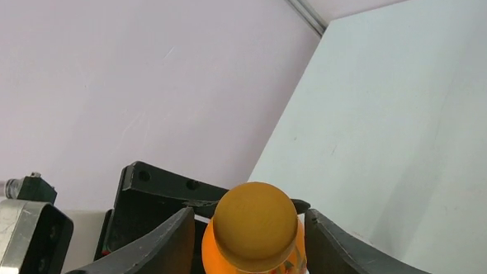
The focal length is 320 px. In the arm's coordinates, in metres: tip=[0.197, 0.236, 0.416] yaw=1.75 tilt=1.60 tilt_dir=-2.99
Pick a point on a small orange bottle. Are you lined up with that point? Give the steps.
Small orange bottle: at (253, 256)
Spot straight below the gripper: (248, 216)
Offset right in the picture ≈ 0.000 m
Offset up in the picture ≈ -0.019 m
Picture right, in the arm's axes = (cos(yaw), sin(yaw)) = (cos(1.75), sin(1.75)) = (-0.178, 0.984)
Picture up, in the arm's axes = (-sin(yaw), cos(yaw)) = (-0.984, -0.178)
Move = offset right × picture right + offset up × picture up = 0.000 × (-0.178, 0.984) + (-0.019) × (-0.984, -0.178) = (0.019, 0.003) m
Target = tip + move = (0.197, 0.236) + (0.019, 0.003) = (0.216, 0.239) m
Distance to move = √(0.019² + 0.003²) = 0.019 m
Lined up (within 0.02 m)? 0.019 < 0.02, so yes
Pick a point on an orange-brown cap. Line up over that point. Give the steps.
Orange-brown cap: at (256, 216)
Spot straight below the gripper: (248, 216)
Offset right in the picture ≈ 0.005 m
Offset up in the picture ≈ -0.003 m
Picture right, in the arm's axes = (cos(yaw), sin(yaw)) = (cos(1.75), sin(1.75)) = (-0.178, 0.984)
Picture up, in the arm's axes = (-sin(yaw), cos(yaw)) = (-0.984, -0.178)
Move = offset right × picture right + offset up × picture up = 0.005 × (-0.178, 0.984) + (-0.003) × (-0.984, -0.178) = (0.002, 0.005) m
Target = tip + move = (0.197, 0.236) + (0.002, 0.005) = (0.199, 0.241) m
Distance to move = √(0.002² + 0.005²) = 0.005 m
Lined up before the move (within 0.02 m)? 0.005 < 0.02, so yes
